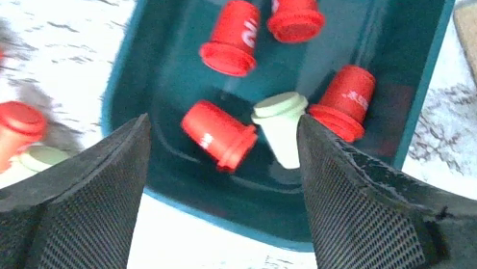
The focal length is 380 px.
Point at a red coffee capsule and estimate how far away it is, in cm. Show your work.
Pixel: (228, 51)
Endpoints: (220, 71), (255, 7)
Size in the image = √((255 − 220)² + (71 − 7)²) = 73 px
Physical size ≈ 4.8 cm
Distance from the camera = focal length × physical size ÷ size in the image = 380 × 4.8 ÷ 73 = 25.0 cm
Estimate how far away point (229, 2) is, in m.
0.248
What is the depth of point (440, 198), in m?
0.072
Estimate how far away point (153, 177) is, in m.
0.215
